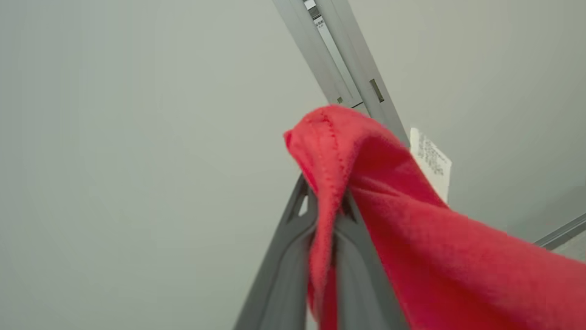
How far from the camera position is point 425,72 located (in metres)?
0.393

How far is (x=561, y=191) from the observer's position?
46.5 cm

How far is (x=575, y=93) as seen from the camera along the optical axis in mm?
406

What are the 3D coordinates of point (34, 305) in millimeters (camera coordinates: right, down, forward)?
(-447, 243, 517)

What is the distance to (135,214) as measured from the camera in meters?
0.458

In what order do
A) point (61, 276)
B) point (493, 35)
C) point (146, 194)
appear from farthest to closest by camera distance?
point (61, 276) > point (146, 194) > point (493, 35)

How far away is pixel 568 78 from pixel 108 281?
0.790m

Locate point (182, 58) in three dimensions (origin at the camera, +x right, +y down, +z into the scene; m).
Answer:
(-0.141, -0.136, 0.382)

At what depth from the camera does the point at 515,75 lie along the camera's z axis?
39.5 centimetres

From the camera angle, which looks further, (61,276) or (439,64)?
(61,276)

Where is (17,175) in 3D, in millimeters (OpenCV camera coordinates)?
(-396, 15, 433)

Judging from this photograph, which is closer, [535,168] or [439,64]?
[439,64]

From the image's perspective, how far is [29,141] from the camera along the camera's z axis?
1.366ft

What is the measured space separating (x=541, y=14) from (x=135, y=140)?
583mm

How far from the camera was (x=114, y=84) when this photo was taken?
39.2cm

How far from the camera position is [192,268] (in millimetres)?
494

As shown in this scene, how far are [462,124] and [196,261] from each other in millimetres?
468

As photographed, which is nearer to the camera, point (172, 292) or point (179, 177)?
point (179, 177)

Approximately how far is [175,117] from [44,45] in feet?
0.591

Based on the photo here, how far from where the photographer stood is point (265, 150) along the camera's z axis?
16.79 inches

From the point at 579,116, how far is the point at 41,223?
0.847m

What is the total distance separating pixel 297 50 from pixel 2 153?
437mm

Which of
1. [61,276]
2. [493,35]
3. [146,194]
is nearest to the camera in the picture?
[493,35]
